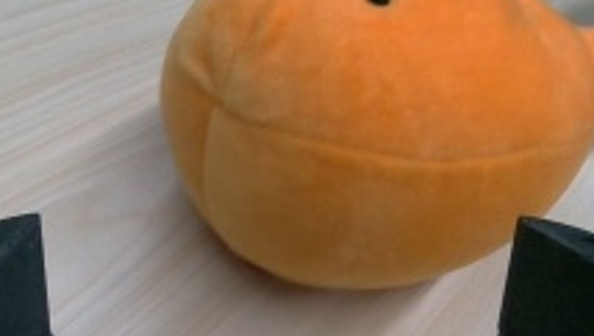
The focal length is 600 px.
**Which lies at the greater depth: pixel (40,51) or pixel (15,284)?**
Pixel (40,51).

**Depth of pixel (459,120) from the viewer?**
15.0 centimetres.

**Can you tell how far pixel (198,223) is from the camera?**
22.1 centimetres.

**Give me the range from the camera to pixel (276,226).**
16.2 centimetres.

**How far from the camera would you say pixel (190,251) is?**
21.0 centimetres.

**What is the distance between the camera and pixel (298,262)?**
17.1 centimetres.

